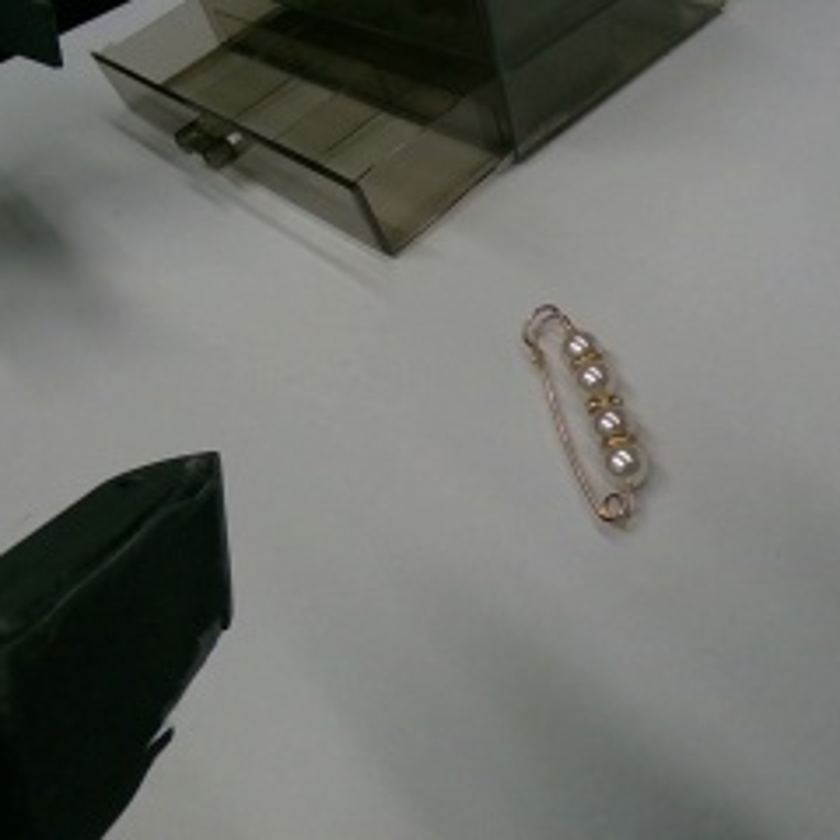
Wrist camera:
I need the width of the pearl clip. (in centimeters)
1.9 centimetres
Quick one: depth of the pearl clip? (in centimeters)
18.5 centimetres
